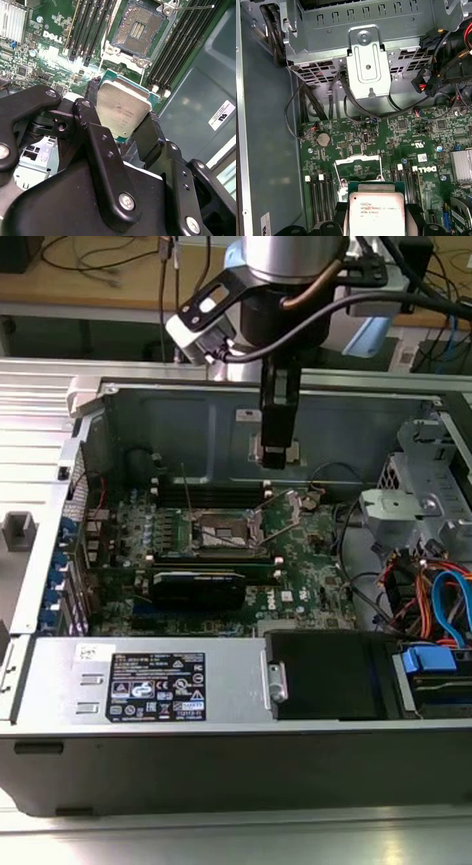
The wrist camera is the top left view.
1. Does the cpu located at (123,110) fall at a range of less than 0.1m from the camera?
no
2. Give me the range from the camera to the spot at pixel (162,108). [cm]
32
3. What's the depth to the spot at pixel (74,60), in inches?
10
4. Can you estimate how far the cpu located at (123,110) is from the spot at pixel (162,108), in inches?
7
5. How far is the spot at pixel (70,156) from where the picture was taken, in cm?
10
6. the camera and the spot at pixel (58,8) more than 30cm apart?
no
